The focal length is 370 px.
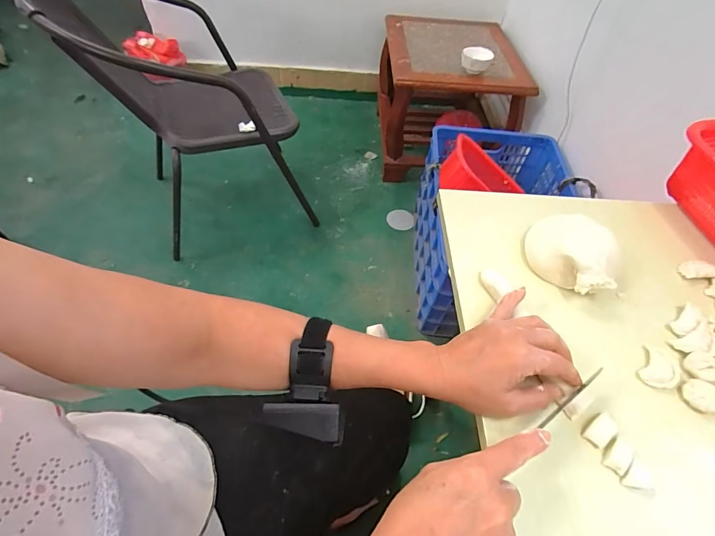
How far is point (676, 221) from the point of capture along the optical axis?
0.47 meters

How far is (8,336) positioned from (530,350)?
13.51 inches

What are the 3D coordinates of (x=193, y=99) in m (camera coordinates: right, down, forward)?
(-0.532, -0.547, 1.193)

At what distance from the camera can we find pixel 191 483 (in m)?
0.37

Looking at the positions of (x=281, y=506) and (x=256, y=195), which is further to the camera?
(x=256, y=195)

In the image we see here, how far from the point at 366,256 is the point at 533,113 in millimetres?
769

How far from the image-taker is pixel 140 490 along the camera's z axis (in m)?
0.32

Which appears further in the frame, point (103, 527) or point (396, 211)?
point (396, 211)

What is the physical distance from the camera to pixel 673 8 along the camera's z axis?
39.03 inches

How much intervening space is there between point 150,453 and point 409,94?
126.3 cm

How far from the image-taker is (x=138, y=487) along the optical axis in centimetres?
32.1

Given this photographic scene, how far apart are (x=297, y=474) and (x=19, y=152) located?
2141 millimetres

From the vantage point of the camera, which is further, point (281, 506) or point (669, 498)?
point (281, 506)

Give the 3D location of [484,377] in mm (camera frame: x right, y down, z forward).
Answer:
(101, 88, 295)

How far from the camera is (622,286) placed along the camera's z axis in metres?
0.40

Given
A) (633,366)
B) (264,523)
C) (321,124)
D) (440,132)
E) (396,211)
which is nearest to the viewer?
(633,366)

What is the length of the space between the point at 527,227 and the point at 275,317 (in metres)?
0.31

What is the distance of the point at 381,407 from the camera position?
0.54 metres

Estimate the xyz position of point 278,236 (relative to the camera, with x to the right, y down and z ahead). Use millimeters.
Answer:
(-292, -119, 1365)

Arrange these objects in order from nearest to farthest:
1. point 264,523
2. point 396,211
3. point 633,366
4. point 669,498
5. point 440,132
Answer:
point 669,498
point 633,366
point 264,523
point 440,132
point 396,211

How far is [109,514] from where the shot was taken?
0.23m

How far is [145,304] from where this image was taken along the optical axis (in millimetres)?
270

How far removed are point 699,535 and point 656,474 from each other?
0.04 meters
